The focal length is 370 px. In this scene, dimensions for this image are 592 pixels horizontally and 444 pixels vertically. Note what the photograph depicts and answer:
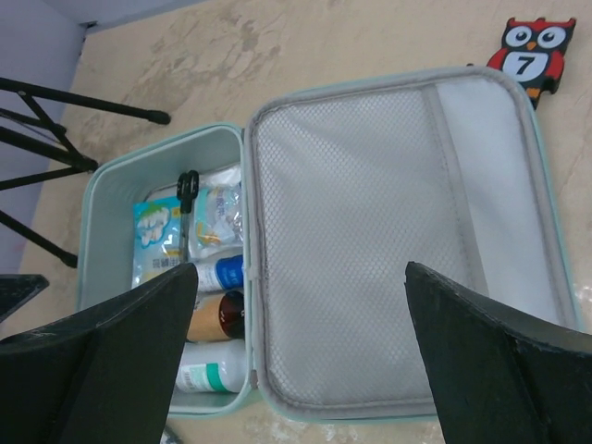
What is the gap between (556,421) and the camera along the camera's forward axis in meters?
0.064

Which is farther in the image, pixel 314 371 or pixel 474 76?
pixel 474 76

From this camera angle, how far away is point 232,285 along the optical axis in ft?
1.153

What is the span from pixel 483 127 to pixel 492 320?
0.751ft

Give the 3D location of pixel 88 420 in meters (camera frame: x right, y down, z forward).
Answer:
(-0.045, 0.040, 0.075)

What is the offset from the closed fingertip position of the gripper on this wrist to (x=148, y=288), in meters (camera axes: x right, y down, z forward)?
(-0.046, 0.001, -0.038)

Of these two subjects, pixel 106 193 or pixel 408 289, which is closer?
pixel 408 289

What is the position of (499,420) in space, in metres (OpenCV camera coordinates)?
(0.043, 0.043, 0.079)

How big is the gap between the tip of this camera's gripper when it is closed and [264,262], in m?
0.127

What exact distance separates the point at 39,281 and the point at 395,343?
308 mm

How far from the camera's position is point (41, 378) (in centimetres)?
6.2

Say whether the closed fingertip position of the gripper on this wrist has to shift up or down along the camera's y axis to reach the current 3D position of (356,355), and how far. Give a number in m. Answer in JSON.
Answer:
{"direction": "down", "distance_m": 0.071}

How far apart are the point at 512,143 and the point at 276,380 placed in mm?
244

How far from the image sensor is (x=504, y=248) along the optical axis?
0.254 meters

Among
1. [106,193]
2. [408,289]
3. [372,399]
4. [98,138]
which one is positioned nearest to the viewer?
[408,289]

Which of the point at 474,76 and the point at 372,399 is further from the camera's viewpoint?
the point at 474,76

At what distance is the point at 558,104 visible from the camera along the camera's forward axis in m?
0.282

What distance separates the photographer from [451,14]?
1.111ft

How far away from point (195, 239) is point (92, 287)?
125 mm

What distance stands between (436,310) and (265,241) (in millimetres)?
177

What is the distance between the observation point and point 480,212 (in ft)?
0.853

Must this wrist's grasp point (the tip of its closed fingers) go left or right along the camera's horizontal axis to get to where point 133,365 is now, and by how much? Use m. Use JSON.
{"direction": "left", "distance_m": 0.043}

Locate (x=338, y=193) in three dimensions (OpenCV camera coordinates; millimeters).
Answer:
(26, -26, 276)

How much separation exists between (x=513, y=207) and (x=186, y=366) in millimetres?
306

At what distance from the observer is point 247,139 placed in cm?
29.9

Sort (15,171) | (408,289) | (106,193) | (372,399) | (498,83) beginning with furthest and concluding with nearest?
(15,171), (106,193), (498,83), (372,399), (408,289)

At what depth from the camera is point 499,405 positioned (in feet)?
0.258
